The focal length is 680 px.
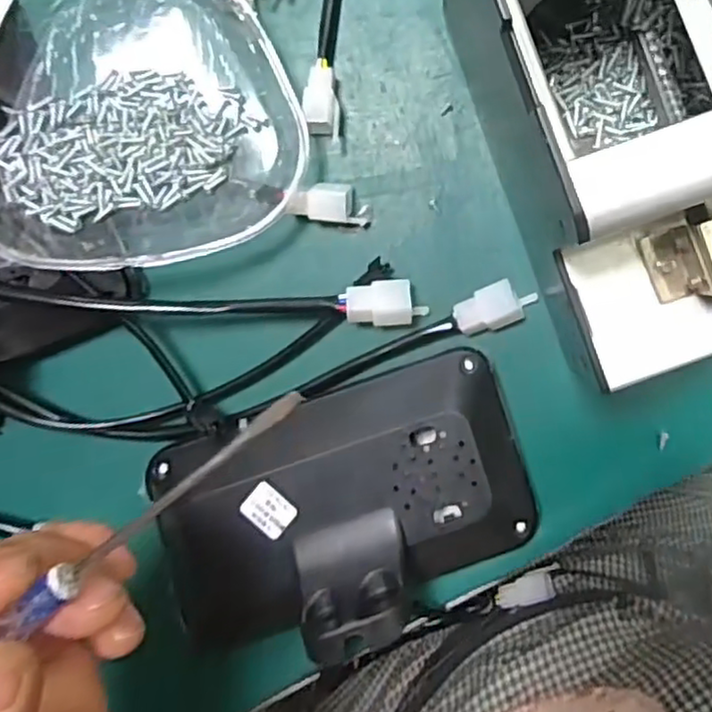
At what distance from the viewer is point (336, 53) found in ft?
1.040

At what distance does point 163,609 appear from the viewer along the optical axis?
358 millimetres

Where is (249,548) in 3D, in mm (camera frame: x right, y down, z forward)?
(-40, 73, 324)

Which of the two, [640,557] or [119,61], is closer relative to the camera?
[119,61]

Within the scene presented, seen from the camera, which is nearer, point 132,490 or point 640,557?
point 132,490

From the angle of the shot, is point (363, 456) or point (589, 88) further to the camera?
point (363, 456)

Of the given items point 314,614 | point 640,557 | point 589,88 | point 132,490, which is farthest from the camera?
point 640,557

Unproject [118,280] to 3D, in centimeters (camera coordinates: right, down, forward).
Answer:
(-10.5, -4.1, 33.5)

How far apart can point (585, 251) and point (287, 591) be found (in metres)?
0.190

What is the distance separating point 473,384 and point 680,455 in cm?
10.7

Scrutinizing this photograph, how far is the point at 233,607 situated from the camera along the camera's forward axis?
0.339m

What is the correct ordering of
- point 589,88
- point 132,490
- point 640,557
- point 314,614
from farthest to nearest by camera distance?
point 640,557, point 132,490, point 314,614, point 589,88

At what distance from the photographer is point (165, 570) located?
35.1 centimetres

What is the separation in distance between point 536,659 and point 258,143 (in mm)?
275

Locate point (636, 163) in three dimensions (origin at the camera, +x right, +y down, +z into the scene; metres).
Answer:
(0.077, -0.053, 0.170)

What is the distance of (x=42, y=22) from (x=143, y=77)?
4.7 centimetres

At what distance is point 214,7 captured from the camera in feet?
1.018

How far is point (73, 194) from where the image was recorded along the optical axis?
31.4cm

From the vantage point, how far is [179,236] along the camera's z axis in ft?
1.046

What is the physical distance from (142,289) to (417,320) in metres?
0.129

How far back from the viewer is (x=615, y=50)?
0.236 metres

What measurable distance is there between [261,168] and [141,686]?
0.237 metres

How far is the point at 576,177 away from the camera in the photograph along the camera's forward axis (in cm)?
17.1
